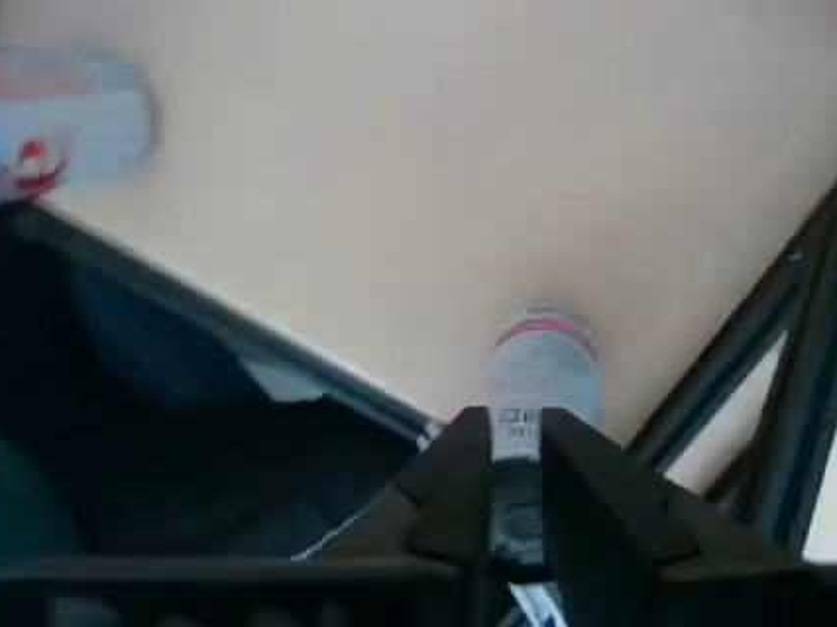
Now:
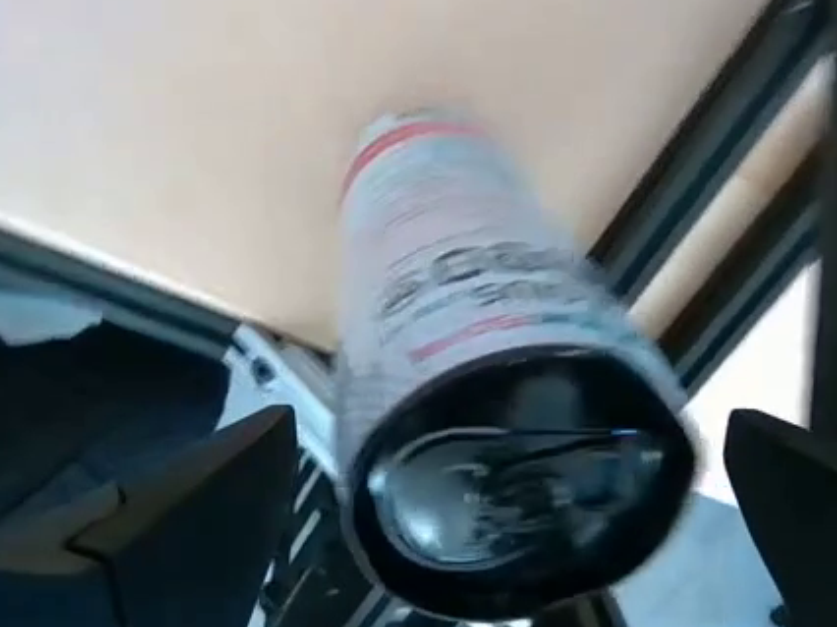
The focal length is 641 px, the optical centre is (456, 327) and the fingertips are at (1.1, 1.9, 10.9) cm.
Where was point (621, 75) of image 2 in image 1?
[678, 293]
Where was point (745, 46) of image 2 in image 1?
[766, 277]
